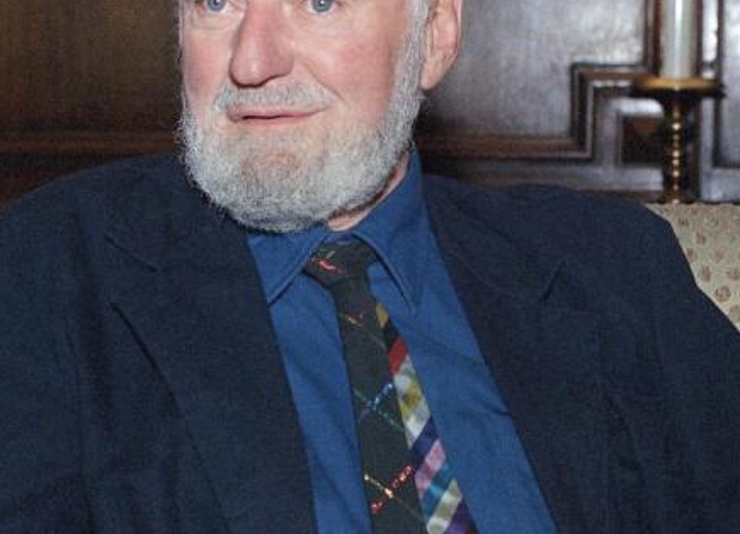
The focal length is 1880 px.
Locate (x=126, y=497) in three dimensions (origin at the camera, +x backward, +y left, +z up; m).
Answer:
(-1.58, 0.21, -0.19)

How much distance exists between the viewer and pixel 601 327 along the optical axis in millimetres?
1797

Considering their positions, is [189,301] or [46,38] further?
[46,38]

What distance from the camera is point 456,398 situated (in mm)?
1743

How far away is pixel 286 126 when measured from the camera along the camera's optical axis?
1754mm

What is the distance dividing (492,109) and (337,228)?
1781 millimetres

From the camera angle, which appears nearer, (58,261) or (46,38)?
(58,261)

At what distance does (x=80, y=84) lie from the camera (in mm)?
3695

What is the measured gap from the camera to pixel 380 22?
1813 mm

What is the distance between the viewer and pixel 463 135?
3.57 m

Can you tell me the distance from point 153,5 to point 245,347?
2.12 meters

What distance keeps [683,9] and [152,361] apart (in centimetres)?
148

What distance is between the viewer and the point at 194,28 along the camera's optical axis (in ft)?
5.81

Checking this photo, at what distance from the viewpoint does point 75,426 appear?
160cm

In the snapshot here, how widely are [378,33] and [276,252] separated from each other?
0.24m

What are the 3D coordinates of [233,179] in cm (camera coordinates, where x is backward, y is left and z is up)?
(-173, 13, 8)

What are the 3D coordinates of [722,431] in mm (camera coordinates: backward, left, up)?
(-1772, -331, -155)

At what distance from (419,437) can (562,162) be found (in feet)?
6.37

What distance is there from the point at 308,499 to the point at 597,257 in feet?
1.49

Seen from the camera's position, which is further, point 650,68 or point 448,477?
point 650,68

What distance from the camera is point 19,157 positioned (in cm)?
370
